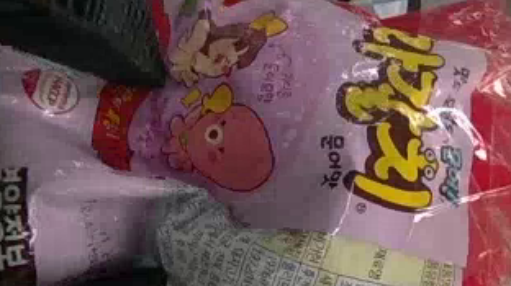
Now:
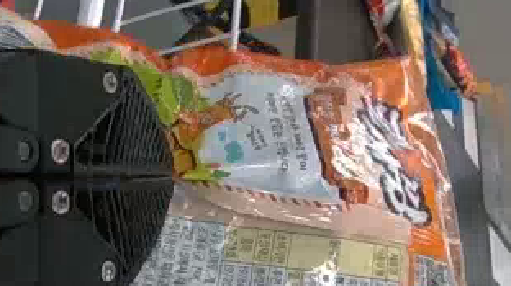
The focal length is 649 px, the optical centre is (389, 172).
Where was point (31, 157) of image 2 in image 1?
on the gripper
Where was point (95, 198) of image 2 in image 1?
moved
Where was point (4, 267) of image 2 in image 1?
on the gripper
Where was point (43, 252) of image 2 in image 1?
on the gripper
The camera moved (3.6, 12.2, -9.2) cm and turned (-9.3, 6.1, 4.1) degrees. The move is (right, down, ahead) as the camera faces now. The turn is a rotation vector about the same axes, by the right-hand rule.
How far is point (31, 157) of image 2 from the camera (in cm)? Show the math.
In image 1: it moves with the camera, so can't triangulate
Estimated depth ~ 11.6 cm
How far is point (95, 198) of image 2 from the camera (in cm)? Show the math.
In image 1: it moved, so can't triangulate
Estimated depth ~ 13.5 cm
